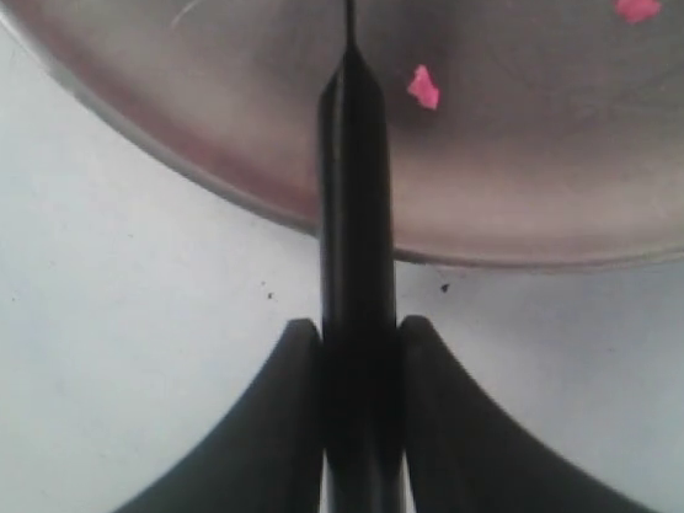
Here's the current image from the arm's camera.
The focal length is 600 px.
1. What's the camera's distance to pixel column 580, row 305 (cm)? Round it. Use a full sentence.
From the viewpoint of this photo, pixel column 580, row 305 is 15 cm away.
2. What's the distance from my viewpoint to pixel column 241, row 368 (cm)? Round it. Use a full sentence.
Pixel column 241, row 368 lies at roughly 16 cm from the camera.
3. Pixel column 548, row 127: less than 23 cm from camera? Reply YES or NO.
YES.
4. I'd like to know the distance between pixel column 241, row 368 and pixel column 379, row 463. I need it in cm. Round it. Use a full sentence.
The actual distance between pixel column 241, row 368 and pixel column 379, row 463 is close to 9 cm.
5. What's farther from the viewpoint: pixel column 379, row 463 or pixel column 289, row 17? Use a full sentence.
For pixel column 379, row 463 versus pixel column 289, row 17, the deeper object is pixel column 289, row 17.
